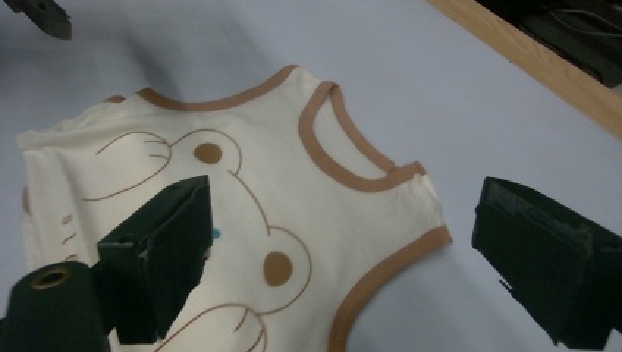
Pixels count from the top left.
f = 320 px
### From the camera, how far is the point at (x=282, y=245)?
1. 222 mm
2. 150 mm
1

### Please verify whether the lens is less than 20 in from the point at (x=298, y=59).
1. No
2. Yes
2

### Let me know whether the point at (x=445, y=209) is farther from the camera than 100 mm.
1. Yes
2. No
1

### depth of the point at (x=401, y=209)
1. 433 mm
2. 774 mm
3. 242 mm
3

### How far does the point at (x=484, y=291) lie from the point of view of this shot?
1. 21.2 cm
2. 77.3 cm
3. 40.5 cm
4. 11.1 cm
1

